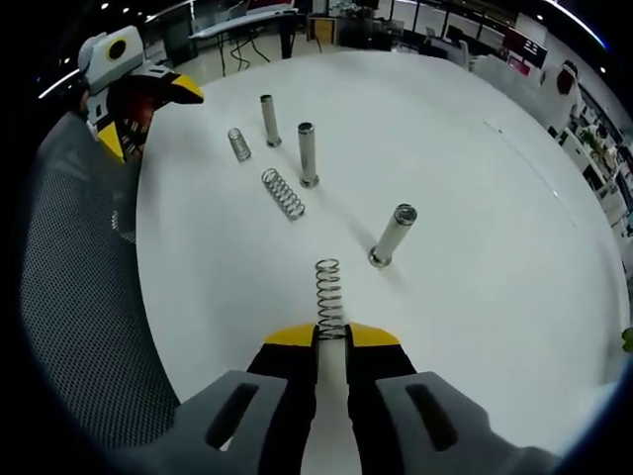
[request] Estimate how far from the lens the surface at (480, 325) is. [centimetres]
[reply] ~11.9 cm
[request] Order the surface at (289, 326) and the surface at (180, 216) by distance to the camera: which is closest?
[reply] the surface at (289, 326)
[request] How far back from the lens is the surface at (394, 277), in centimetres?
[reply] ~14.1 cm
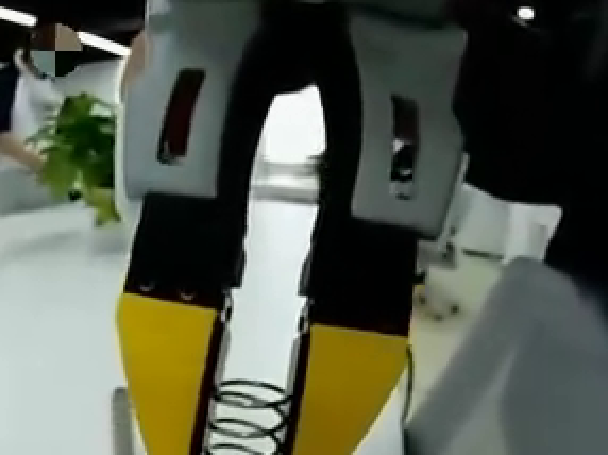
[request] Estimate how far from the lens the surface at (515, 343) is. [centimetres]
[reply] ~27.1 cm
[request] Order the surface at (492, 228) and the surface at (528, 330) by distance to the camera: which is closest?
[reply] the surface at (528, 330)
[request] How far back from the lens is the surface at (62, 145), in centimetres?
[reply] ~80.2 cm
